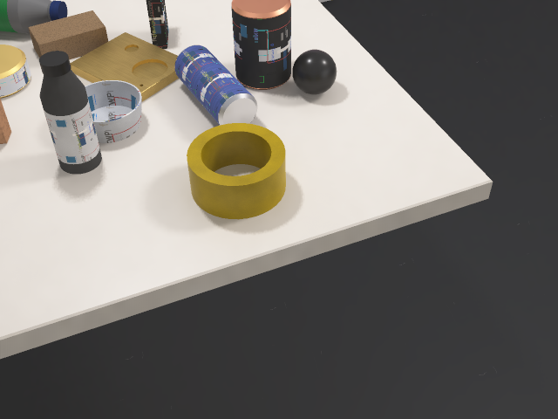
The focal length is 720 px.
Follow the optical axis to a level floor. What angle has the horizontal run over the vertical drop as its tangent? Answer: 46°
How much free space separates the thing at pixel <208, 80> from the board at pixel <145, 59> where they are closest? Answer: 11 millimeters
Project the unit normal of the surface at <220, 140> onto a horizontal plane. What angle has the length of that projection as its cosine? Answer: 0°
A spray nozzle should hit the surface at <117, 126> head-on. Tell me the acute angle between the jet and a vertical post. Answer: 81°
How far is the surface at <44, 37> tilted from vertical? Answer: 90°
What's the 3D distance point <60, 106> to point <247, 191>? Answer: 218 millimeters
